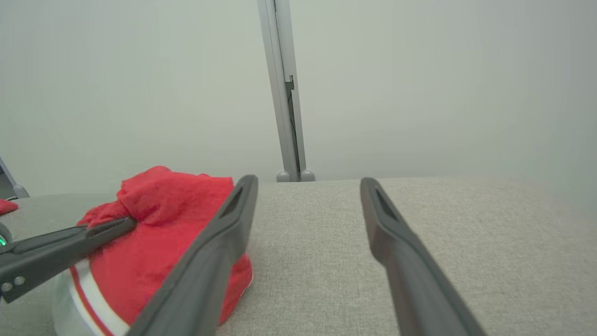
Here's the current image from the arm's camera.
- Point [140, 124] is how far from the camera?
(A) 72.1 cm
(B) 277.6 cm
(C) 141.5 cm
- (A)
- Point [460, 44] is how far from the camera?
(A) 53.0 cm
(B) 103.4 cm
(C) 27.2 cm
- (A)
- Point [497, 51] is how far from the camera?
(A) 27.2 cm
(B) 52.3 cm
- (B)
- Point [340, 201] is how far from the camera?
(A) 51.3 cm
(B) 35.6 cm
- (B)
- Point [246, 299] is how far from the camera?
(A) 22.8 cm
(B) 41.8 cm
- (A)
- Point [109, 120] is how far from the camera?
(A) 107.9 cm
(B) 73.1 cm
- (B)
